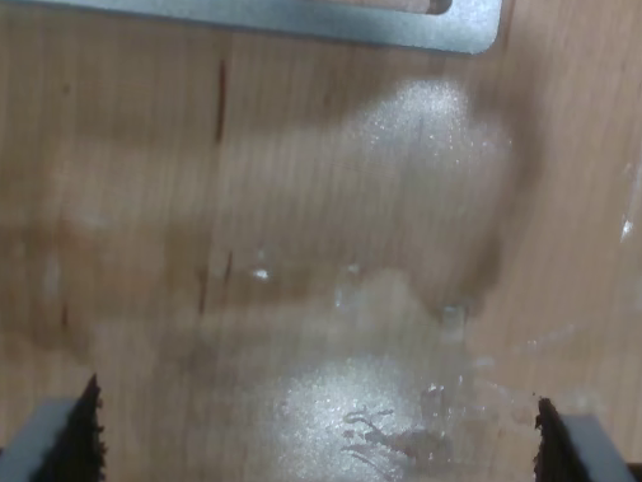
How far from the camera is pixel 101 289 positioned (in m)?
0.159

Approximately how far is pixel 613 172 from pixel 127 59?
106mm

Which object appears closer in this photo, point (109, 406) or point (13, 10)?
point (13, 10)

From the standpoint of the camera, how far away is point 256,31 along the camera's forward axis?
0.152 metres

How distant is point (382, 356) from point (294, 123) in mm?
55

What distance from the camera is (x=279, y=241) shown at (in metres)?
0.162

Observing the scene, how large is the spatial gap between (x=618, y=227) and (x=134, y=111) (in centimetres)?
10.8

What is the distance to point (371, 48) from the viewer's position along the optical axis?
0.156 meters

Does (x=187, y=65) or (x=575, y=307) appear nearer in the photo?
(x=187, y=65)

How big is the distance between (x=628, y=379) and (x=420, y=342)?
0.168 ft

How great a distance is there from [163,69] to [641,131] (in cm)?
10.3

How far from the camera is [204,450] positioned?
170 millimetres

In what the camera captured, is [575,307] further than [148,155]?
Yes

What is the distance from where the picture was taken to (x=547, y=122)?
16.6 centimetres

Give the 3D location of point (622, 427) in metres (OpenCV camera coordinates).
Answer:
(0.071, 0.044, 0.184)

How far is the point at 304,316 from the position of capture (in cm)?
16.7

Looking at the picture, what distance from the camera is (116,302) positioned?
16.0 cm

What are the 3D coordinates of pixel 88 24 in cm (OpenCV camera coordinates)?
(-4.4, -4.1, 14.7)

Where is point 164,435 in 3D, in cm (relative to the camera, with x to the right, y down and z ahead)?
(-3.3, 4.2, 16.8)

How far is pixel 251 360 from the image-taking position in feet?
0.548
